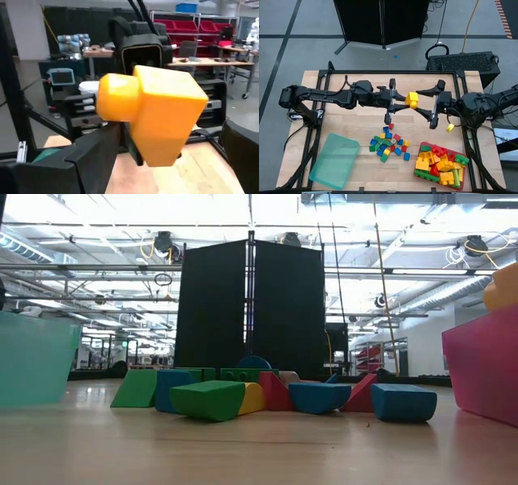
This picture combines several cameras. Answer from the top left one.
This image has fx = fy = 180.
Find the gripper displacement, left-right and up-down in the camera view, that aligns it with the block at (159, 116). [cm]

left by 0.7 cm / up by 0.8 cm

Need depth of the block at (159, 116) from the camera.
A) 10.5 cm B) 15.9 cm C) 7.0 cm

A) 10.5 cm

